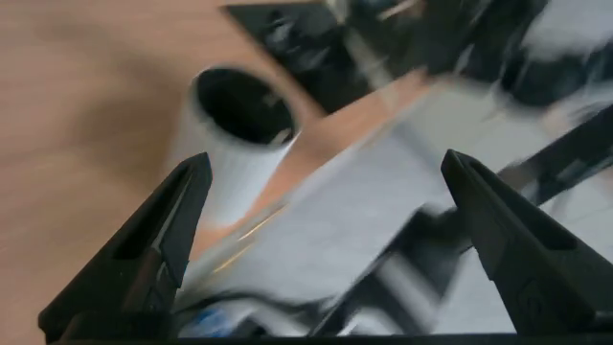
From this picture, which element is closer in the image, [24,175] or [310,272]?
[24,175]

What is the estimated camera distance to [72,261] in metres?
0.386

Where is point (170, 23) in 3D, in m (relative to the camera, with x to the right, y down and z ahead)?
(-0.314, -0.359, 0.718)

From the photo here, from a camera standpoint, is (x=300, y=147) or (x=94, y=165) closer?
(x=94, y=165)

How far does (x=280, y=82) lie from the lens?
0.809 metres

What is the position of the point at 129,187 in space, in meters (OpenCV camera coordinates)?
(-0.267, 0.014, 0.470)

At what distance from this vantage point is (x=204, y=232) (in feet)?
1.595

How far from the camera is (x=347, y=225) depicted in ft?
5.433

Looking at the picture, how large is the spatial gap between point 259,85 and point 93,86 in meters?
0.323

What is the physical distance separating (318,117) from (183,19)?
1.328 ft

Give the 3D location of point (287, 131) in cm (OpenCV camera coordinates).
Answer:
(-2.3, -5.9, 39.9)

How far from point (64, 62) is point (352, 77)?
767mm

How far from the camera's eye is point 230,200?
0.427m

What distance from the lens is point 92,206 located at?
0.430 metres

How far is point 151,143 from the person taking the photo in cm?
52.6

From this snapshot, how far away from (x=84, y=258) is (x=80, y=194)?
0.094 metres

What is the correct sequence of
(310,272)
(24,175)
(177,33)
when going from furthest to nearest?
(310,272) → (177,33) → (24,175)

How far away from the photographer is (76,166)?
1.467 feet

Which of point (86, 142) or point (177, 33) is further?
point (177, 33)

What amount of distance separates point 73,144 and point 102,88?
0.420ft

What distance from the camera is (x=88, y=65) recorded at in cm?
54.7

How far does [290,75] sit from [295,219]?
0.864m

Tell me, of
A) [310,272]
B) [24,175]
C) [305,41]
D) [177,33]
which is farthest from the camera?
[310,272]
